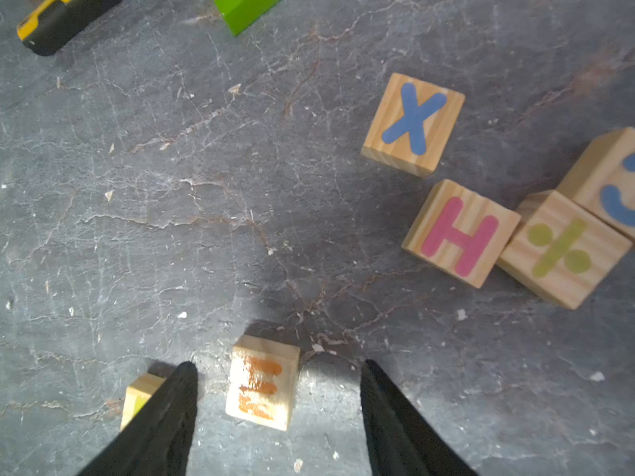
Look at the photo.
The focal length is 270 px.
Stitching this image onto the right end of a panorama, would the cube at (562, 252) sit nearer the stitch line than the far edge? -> no
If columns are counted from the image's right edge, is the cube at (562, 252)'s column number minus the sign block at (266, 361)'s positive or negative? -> negative
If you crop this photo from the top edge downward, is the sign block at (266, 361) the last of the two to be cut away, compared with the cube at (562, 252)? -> yes
